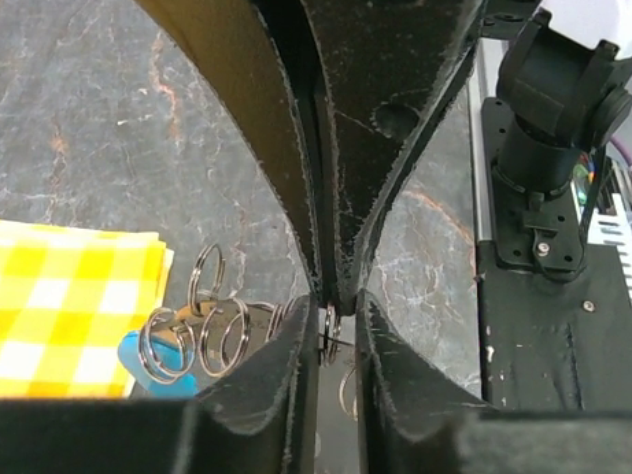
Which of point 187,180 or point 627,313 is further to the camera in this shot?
point 187,180

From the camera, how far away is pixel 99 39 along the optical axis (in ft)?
1.916

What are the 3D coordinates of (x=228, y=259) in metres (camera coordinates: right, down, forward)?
(-0.066, 0.017, 0.414)

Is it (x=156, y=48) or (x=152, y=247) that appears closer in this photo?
(x=152, y=247)

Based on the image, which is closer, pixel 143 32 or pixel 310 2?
pixel 310 2

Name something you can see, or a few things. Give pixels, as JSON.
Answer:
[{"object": "keyring", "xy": [210, 326]}, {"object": "turquoise tag", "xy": [135, 355]}]

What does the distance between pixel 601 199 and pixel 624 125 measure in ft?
0.357

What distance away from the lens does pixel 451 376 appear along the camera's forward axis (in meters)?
0.359

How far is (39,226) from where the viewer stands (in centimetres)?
42.4

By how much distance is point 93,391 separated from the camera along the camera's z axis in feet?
1.130

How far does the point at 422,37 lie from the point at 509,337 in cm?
34.5

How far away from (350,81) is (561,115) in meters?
0.317

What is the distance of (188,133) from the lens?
1.631 ft

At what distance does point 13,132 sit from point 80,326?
0.747ft

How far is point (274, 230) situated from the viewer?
0.431m

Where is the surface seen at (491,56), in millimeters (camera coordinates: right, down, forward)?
(191, -196, 573)

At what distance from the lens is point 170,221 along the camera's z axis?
435 millimetres

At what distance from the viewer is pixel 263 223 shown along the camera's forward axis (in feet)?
1.428
